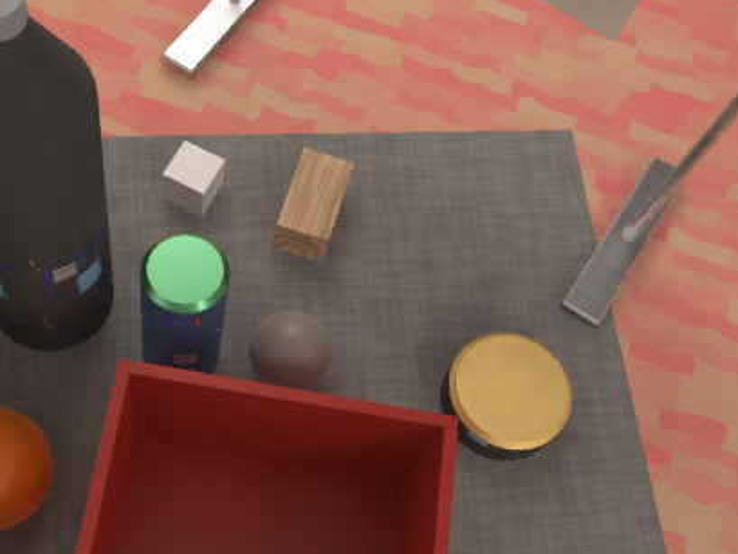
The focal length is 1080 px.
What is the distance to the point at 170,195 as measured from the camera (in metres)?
0.789

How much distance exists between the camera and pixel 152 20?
871mm

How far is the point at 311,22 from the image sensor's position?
898 millimetres

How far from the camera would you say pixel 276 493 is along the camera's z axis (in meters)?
0.709

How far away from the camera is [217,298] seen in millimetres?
624

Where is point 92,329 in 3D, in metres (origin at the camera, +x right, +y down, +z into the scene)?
(-0.191, 0.036, 0.730)

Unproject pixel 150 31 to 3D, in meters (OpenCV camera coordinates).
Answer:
(-0.177, -0.198, 0.866)

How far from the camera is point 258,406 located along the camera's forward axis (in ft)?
2.069

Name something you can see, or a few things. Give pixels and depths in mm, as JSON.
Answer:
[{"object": "block", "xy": [313, 204], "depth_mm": 777}]

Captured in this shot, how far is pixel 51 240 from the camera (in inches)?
23.43

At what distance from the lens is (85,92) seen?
539mm
